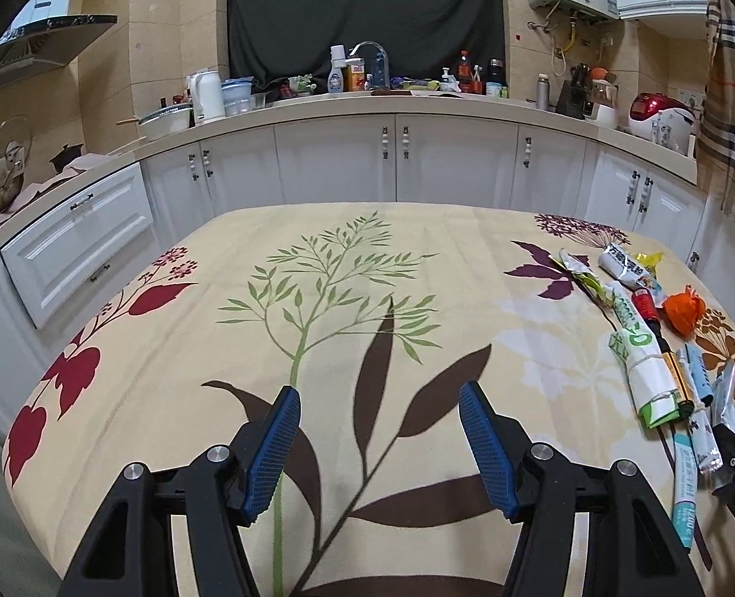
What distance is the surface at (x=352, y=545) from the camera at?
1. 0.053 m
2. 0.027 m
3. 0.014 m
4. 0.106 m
4
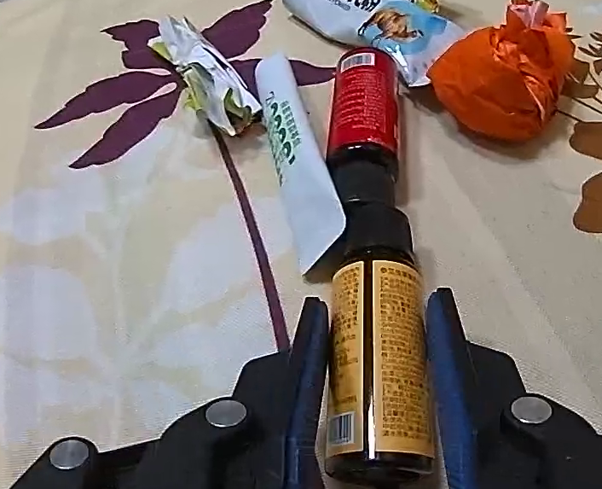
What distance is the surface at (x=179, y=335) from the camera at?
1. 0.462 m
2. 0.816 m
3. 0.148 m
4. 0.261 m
3
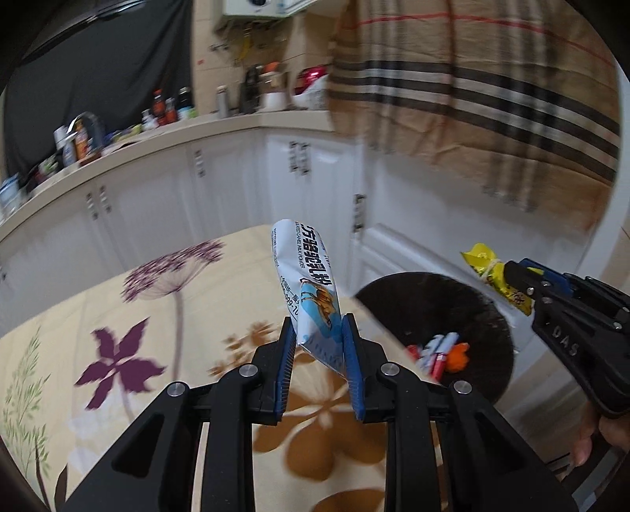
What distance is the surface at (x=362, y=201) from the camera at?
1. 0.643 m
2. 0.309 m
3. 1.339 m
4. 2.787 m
1
